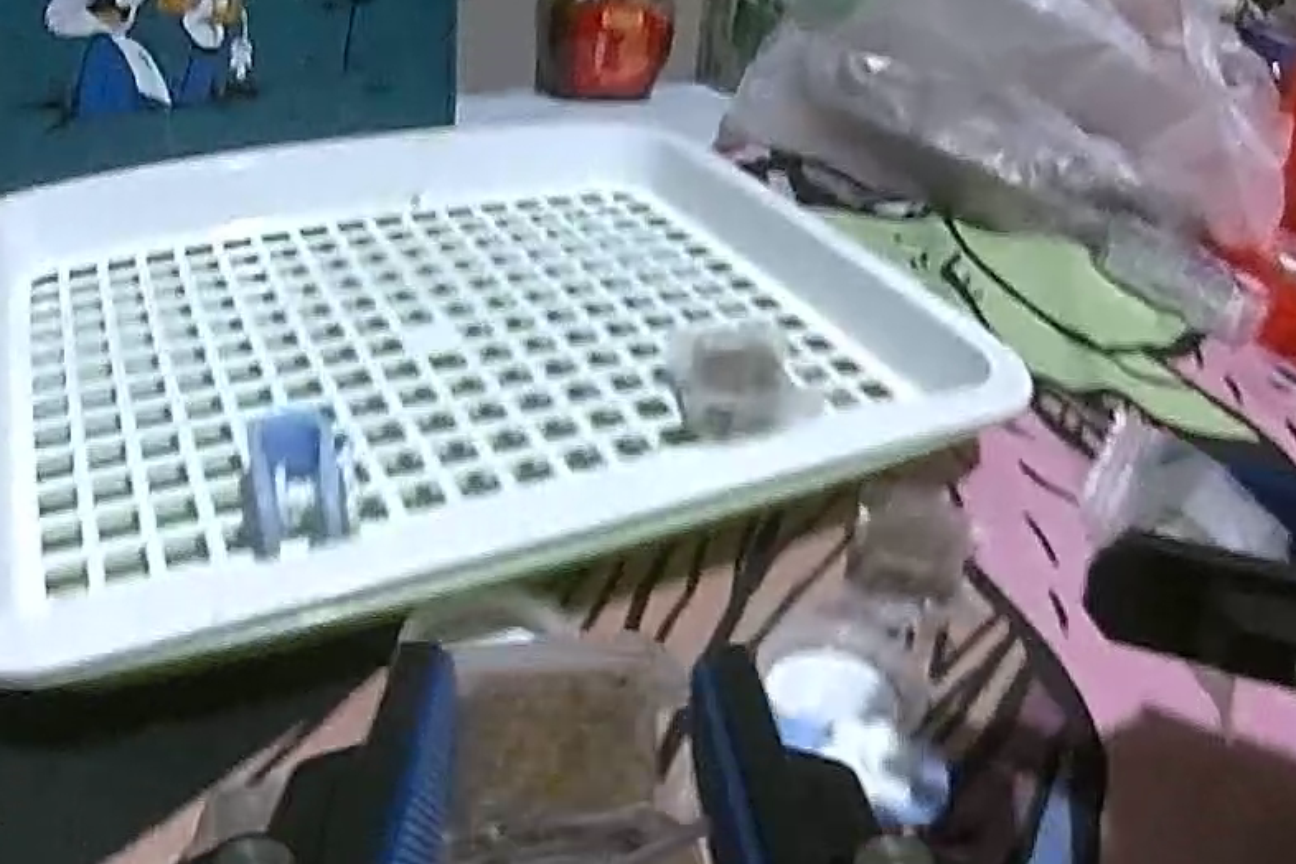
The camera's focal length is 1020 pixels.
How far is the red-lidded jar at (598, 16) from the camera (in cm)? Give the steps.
Real size ≈ 8.4 cm
Opposite edges: (541, 14), (673, 19)
Size in pixels = √((673 − 541)² + (19 − 14)²) = 132 px
Depth = focal length × real size / size in pixels = 1020 × 8.4 / 132 = 64.9 cm
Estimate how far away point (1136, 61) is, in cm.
45.9
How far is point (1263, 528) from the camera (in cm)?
15.3
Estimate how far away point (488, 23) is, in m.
1.743
